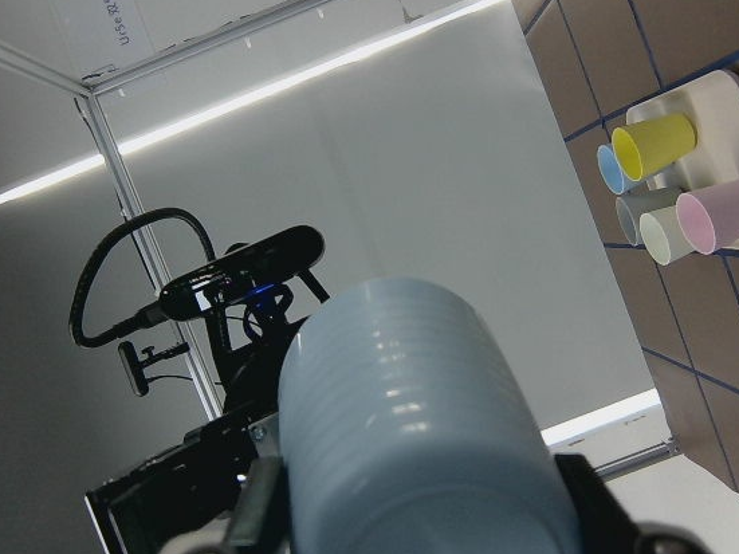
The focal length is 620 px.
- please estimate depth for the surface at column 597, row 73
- Approximately 1.014 meters.
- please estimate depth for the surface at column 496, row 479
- Approximately 0.113 meters.
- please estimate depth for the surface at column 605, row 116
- Approximately 1.052 meters.
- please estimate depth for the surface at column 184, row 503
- Approximately 0.218 meters.
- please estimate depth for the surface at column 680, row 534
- Approximately 0.111 meters.
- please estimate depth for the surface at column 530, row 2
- Approximately 1.181 meters.
